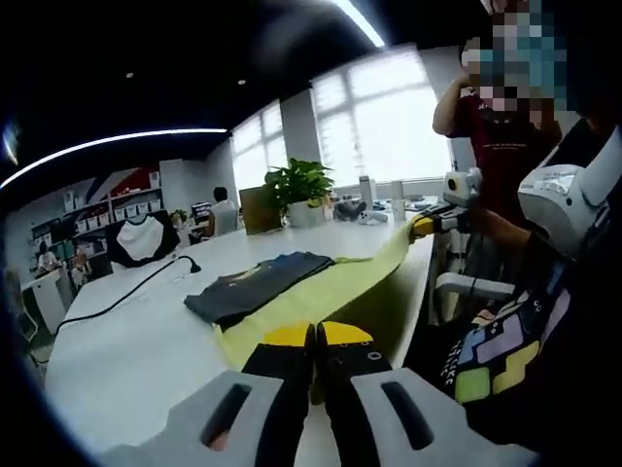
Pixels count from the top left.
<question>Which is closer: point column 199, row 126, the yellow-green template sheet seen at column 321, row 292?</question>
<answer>yellow-green template sheet seen at column 321, row 292</answer>
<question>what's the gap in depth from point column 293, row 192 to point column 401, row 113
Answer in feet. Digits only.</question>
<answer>3.2</answer>
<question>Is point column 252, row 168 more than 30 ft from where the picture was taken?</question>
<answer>no</answer>
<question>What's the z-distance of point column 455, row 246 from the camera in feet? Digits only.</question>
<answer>6.5</answer>
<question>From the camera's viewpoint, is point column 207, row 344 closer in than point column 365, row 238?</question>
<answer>yes</answer>
